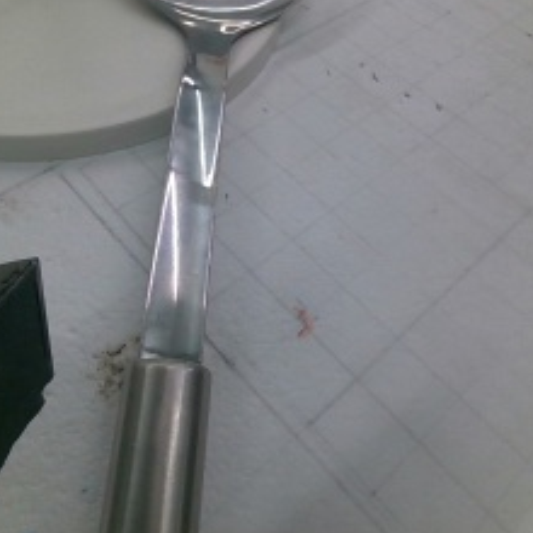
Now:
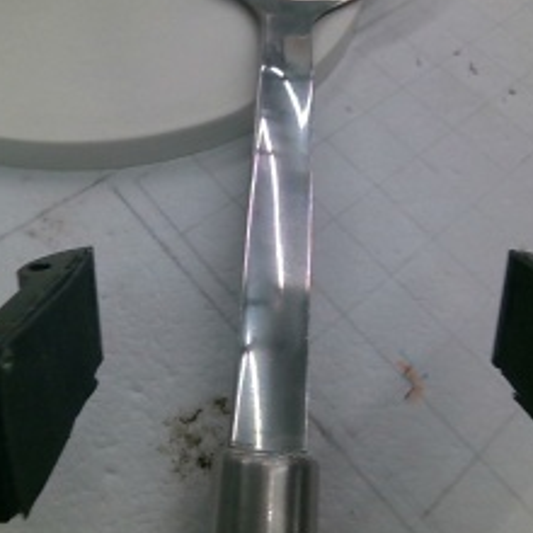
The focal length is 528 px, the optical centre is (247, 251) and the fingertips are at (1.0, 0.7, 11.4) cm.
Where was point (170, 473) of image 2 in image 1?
[96, 394]
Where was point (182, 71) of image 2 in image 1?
[120, 79]
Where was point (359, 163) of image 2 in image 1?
[271, 153]
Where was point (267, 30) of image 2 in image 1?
[190, 47]
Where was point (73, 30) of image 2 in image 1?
[31, 47]
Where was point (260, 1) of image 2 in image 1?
[186, 22]
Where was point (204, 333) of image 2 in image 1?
[131, 286]
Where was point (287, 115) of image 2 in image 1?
[195, 129]
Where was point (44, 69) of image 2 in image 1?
[5, 78]
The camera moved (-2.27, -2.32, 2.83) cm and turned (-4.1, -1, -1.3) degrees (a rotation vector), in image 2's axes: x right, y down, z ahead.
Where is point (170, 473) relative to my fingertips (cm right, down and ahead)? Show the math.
Same point in image 1: (96, 394)
Lens distortion: small
With the camera's turn undone = (96, 394) rotated by (4.1, 1, 1.3) degrees = (106, 350)
Shift in y = 350 - 473 = -123 px
Pixels from centre = 350 - 251 = 99 px
Depth = (focal length × move down - pixels from centre × move ahead) / shift = (528 × (-2.32) - 99 × 2.83) / (-123) = (-1224.96 - 280.17) / (-123) = -1505.13 / (-123) = 12.2 cm
Right of the camera = (x - centre x) × depth / focal length = (170 - 247) × 12.2 / 528 = -1.8 cm
Down from the camera = (y - centre y) × depth / focal length = (473 - 251) × 12.2 / 528 = 5.1 cm
Offset = (right, down, depth) - fingertips = (-1.8, 5.1, 12.2) - (1.0, 0.7, 11.4) = (-2.8, 4.4, 0.8) cm
Between the fingers? no
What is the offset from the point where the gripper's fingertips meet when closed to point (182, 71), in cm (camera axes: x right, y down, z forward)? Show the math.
Same point in image 1: (120, 79)
Lens distortion: small
With the camera's turn undone = (120, 79) rotated by (4.1, 1, 1.3) degrees = (131, 34)
Shift in x = 131 - 182 = -51 px
Pixels from centre = 131 - 247 = -116 px
Depth = (focal length × move right - pixels from centre × move ahead) / shift = (528 × (-2.27) - (-116) × 2.83) / (-51) = (-1198.56 - (-328.28)) / (-51) = -870.28 / (-51) = 17.1 cm
Right of the camera = (x - centre x) × depth / focal length = (182 - 247) × 17.1 / 528 = -2.1 cm
Down from the camera = (y - centre y) × depth / focal length = (71 - 251) × 17.1 / 528 = -5.8 cm
Offset = (right, down, depth) - fingertips = (-2.1, -5.8, 17.1) - (1.0, 0.7, 11.4) = (-3.1, -6.5, 5.7) cm
Between the fingers? no
